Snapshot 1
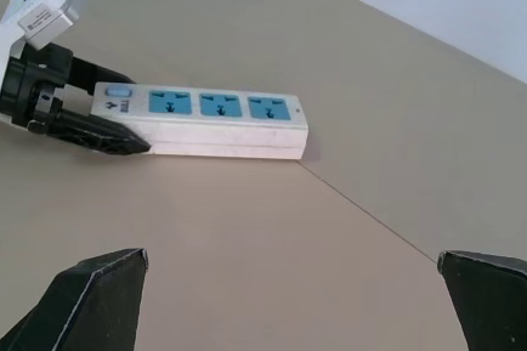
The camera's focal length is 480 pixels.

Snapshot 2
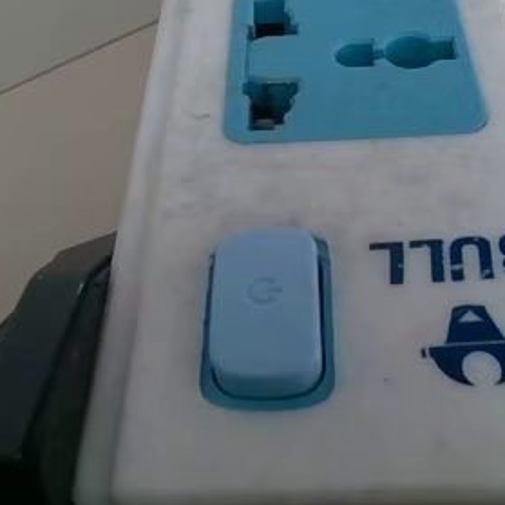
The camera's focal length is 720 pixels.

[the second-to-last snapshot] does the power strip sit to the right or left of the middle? left
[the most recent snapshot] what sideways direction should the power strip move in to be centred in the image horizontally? left
